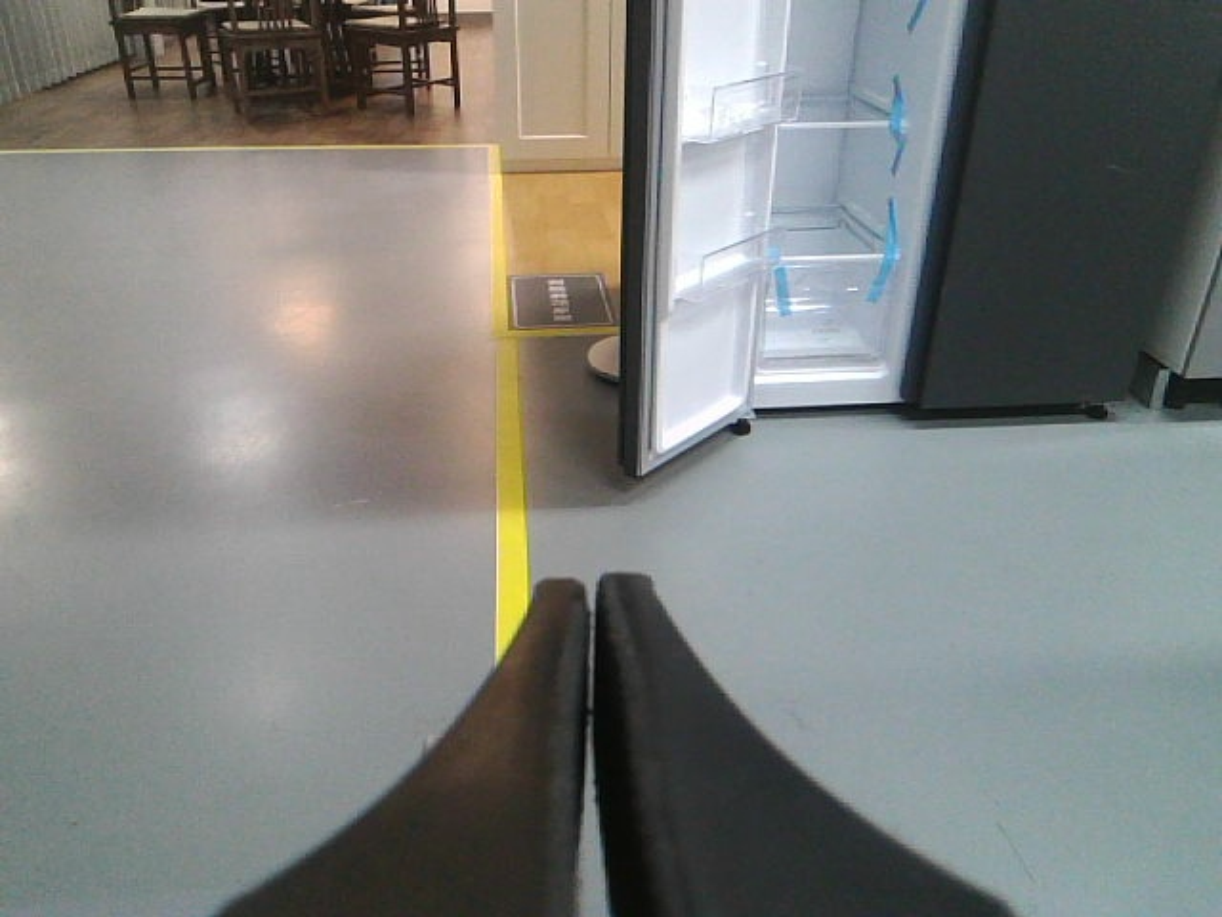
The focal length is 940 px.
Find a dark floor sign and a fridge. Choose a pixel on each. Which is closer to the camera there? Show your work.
Dark floor sign: pixel (548, 300), depth: about 276.3 cm
Fridge: pixel (919, 201), depth: about 192.2 cm
Compare the depths: 192.2 < 276.3
Answer: fridge
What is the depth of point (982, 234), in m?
1.876
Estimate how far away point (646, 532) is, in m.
1.717
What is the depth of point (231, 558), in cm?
165.9
